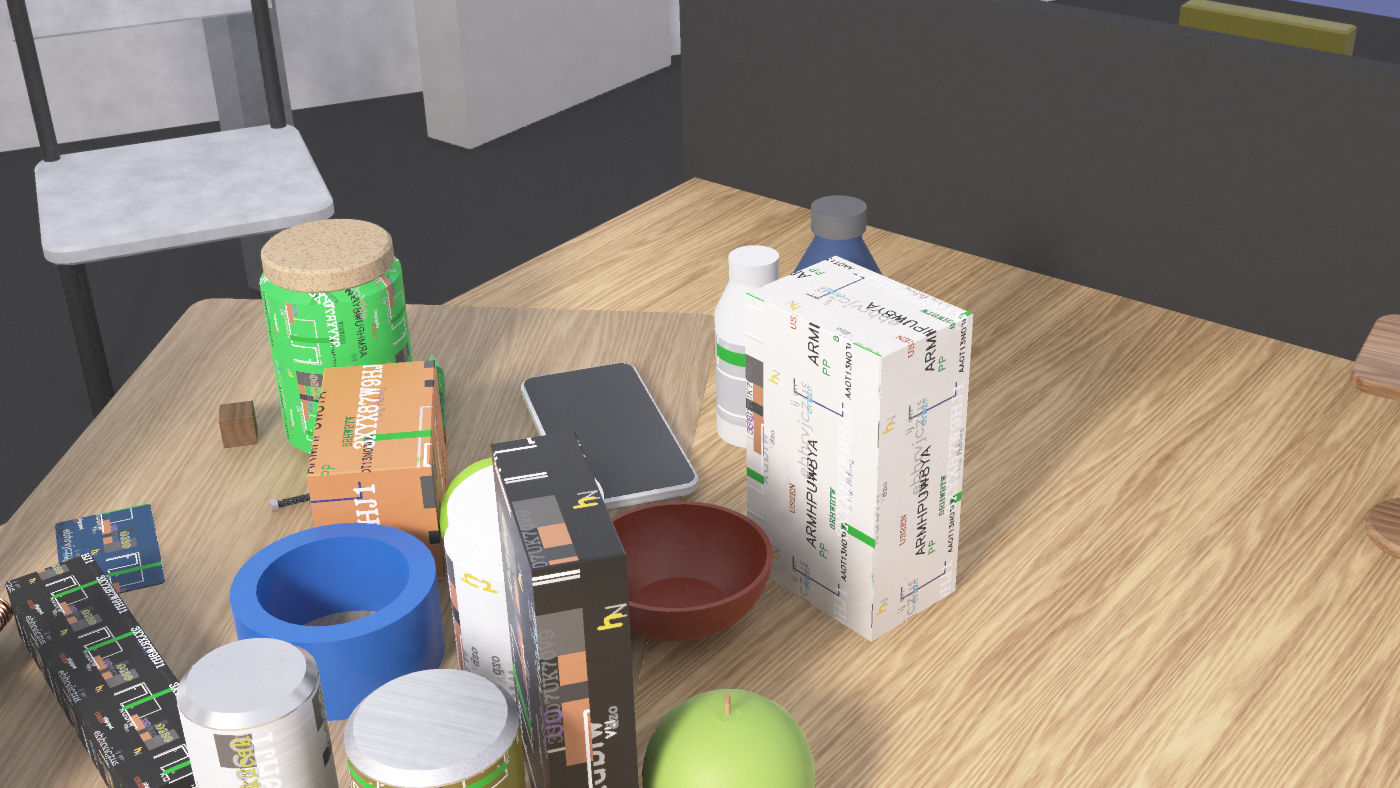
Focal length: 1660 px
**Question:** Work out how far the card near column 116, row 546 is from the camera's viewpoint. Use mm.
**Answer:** 944

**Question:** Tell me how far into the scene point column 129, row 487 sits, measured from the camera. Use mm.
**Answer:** 1000

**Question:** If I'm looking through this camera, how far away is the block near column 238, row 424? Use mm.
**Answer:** 1031

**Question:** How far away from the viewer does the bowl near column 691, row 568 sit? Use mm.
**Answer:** 902

